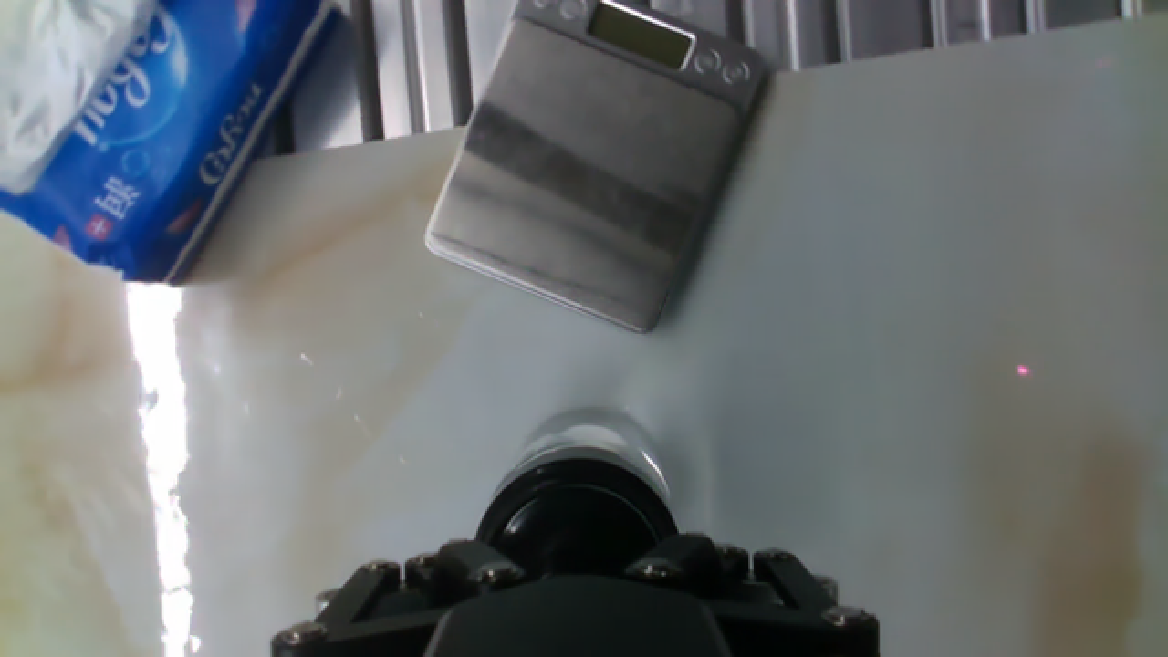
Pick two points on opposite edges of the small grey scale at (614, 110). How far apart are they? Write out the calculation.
Real size ≈ 10.5 cm
Edges: (479, 106), (717, 200)
Size in the image = √((717 - 479)² + (200 - 106)²) = 256 px
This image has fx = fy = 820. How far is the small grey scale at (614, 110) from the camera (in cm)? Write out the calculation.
Depth = focal length × real size / size in the image = 820 × 10.5 / 256 = 33.6 cm
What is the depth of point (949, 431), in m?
0.348
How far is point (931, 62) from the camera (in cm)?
34.4
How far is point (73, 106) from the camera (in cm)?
31.2
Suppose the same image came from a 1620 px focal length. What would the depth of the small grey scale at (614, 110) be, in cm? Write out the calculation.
Depth = focal length × real size / size in the image = 1620 × 10.5 / 256 = 66.4 cm
